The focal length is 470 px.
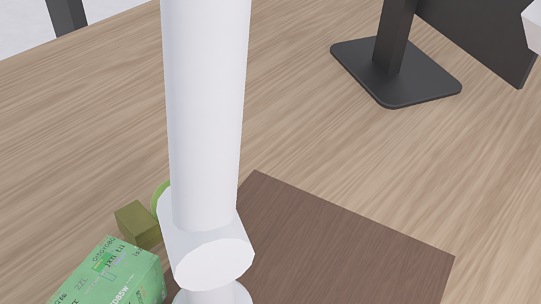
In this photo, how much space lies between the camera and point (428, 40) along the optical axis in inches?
37.99

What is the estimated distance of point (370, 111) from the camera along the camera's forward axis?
779 mm

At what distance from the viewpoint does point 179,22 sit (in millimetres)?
241

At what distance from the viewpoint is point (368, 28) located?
99.3 centimetres

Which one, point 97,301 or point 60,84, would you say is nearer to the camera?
point 97,301

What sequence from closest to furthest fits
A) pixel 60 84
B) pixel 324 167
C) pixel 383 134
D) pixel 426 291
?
pixel 426 291
pixel 324 167
pixel 383 134
pixel 60 84

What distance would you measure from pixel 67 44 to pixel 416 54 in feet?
2.21

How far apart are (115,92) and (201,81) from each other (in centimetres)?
58.3

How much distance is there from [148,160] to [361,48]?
18.76 inches

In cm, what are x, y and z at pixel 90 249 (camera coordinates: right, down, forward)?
(-21.6, 11.7, 56.1)

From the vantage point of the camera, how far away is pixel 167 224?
37.0 centimetres

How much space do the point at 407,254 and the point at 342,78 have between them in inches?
15.10

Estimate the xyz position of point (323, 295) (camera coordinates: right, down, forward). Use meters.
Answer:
(0.059, 0.162, 0.525)

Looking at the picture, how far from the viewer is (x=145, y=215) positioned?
555 mm

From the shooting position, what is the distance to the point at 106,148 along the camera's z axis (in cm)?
69.3

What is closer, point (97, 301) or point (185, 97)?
point (185, 97)

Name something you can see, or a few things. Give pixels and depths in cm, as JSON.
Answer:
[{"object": "block", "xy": [138, 225], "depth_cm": 54.3}, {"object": "monitor", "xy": [419, 73], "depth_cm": 85.3}]

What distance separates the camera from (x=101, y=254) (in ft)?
1.53
